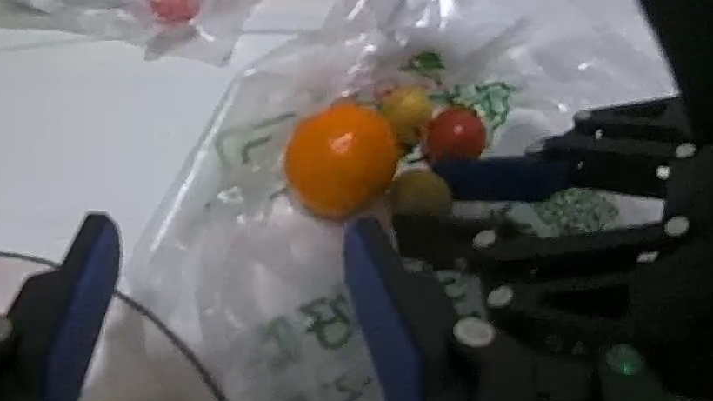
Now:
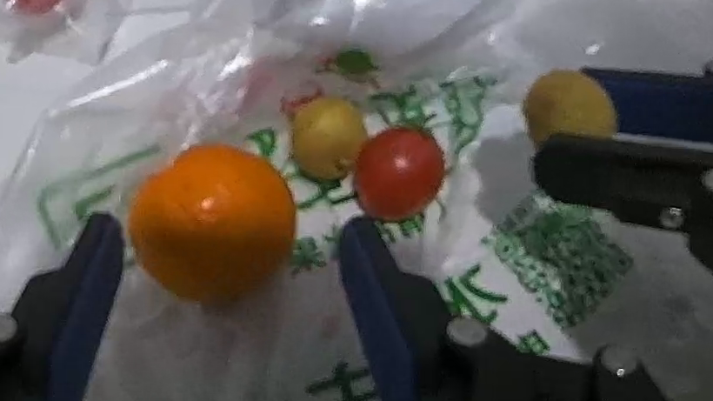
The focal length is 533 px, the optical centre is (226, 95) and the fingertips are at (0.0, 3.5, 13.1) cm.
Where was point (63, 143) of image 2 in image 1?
[249, 96]
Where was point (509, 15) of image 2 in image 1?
[527, 40]
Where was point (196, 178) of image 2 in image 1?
[337, 124]
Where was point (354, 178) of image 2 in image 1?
[425, 142]
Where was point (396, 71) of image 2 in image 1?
[453, 71]
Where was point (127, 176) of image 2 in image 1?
[278, 129]
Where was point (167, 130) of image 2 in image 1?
[307, 100]
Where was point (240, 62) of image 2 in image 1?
[371, 48]
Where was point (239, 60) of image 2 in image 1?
[370, 47]
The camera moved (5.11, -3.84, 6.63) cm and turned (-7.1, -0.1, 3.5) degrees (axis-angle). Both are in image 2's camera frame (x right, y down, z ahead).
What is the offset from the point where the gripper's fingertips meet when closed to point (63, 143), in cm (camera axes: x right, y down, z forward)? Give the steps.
Match in image 1: (249, 96)
Lens distortion: small
Without the rotation = (249, 96) rotated by (7.1, 0.1, -3.5) degrees = (248, 28)
Shift in x = 248 - 63 = 185 px
Pixels from centre = 248 - 226 = 22 px
Depth = (focal length * move right - pixels from centre * move ahead) / shift = (533 * 5.11 - 22 * 6.63) / 185 = (2723.63 - 145.86) / 185 = 2577.77 / 185 = 13.9 cm
Right of the camera: about -4.4 cm
Down from the camera: about 1.3 cm
From the fingertips = (right, down, depth) - fingertips = (-4.4, 1.3, 13.9) - (0.0, 3.5, 13.1) = (-4.4, -2.2, 0.8) cm
If I closed now, would that point be between the fingertips? no
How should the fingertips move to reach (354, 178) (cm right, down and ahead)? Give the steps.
Match in image 1: (425, 142)
Lens distortion: small
Without the rotation = (425, 142) rotated by (7.1, 0.1, -3.5) degrees = (426, 64)
Shift in y = 64 - 178 = -114 px
Pixels from centre = 64 - 95 = -31 px
Depth = (focal length * move down - pixels from centre * move ahead) / shift = (533 * (-3.84) - (-31) * 6.63) / (-114) = (-2046.72 - (-205.53)) / (-114) = -1841.19 / (-114) = 16.2 cm
Right of the camera: about 4.0 cm
Down from the camera: about 2.6 cm
From the fingertips = (right, down, depth) - fingertips = (4.0, 2.6, 16.2) - (0.0, 3.5, 13.1) = (4.0, -0.9, 3.1) cm
If I closed now, would that point be between the fingertips? no
